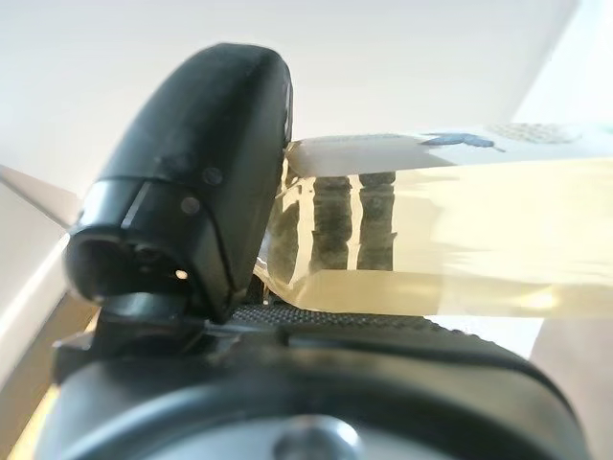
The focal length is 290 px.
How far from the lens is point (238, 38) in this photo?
21.1 cm

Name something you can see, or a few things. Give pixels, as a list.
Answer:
- bottle (459, 231)

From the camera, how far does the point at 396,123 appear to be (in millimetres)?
228

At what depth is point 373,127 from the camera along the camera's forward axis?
0.780 ft
